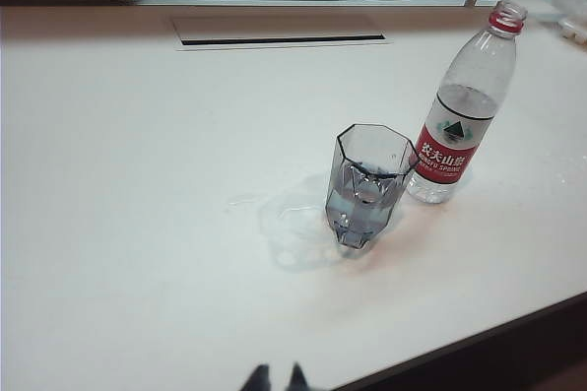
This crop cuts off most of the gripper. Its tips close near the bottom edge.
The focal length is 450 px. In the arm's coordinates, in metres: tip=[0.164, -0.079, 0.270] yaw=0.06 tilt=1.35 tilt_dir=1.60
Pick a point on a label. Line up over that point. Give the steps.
Label: pixel (449, 139)
Where the gripper would land: below the image
Gap right in the image ≈ 0.163 m
Gap up in the image ≈ 0.358 m
Image right, in the arm's axes = (cos(yaw), sin(yaw)) = (cos(0.06), sin(0.06)) = (0.998, 0.060)
Image up, in the arm's axes = (-sin(yaw), cos(yaw)) = (-0.060, 0.998)
Move = gap right × image right + gap up × image up = 0.163 × (0.998, 0.060) + 0.358 × (-0.060, 0.998) = (0.141, 0.367) m
Target = tip + move = (0.164, -0.079) + (0.141, 0.367) = (0.305, 0.288) m
Length of the move = √(0.141² + 0.367²) = 0.393 m
Lined up before moving (within 0.02 m)? 0.393 ≥ 0.02, so no
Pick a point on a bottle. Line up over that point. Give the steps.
Bottle: pixel (471, 92)
Where the gripper would land: below the image
Gap right in the image ≈ 0.166 m
Gap up in the image ≈ 0.359 m
Image right, in the arm's axes = (cos(yaw), sin(yaw)) = (cos(0.06), sin(0.06)) = (0.998, 0.060)
Image up, in the arm's axes = (-sin(yaw), cos(yaw)) = (-0.060, 0.998)
Move = gap right × image right + gap up × image up = 0.166 × (0.998, 0.060) + 0.359 × (-0.060, 0.998) = (0.144, 0.368) m
Target = tip + move = (0.164, -0.079) + (0.144, 0.368) = (0.308, 0.289) m
Length of the move = √(0.144² + 0.368²) = 0.395 m
Lined up before moving (within 0.02 m)? 0.395 ≥ 0.02, so no
